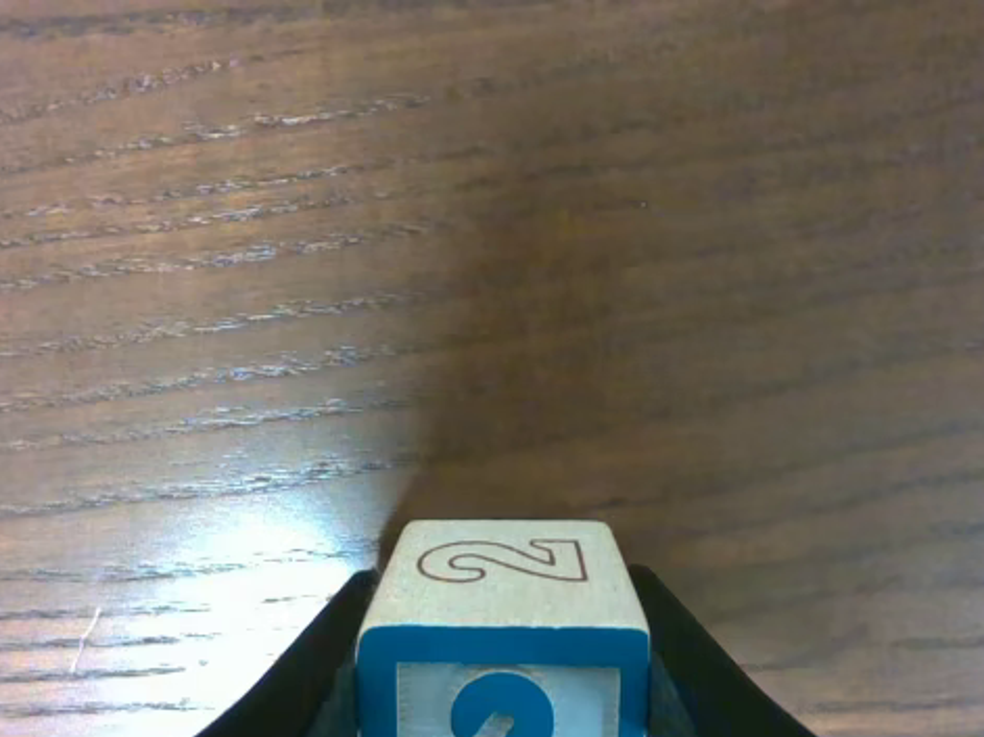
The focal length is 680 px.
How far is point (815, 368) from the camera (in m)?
0.093
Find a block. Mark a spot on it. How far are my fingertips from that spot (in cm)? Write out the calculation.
Where the fingertips would meet: at (489, 621), depth ≈ 9.5 cm
Block: at (504, 637), depth ≈ 6.6 cm
Forward = object depth - fingertip depth = 6.6 - 9.5 = -2.9 cm
Right of the fingertips ≈ 0.2 cm
Down from the fingertips ≈ -0.9 cm
Straight-line distance = √(forward² + right² + down²) = √((-2.9)² + 0.2² + (-0.9)²) = 3.0 cm
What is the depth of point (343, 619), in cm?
7.9
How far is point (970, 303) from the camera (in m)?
0.091
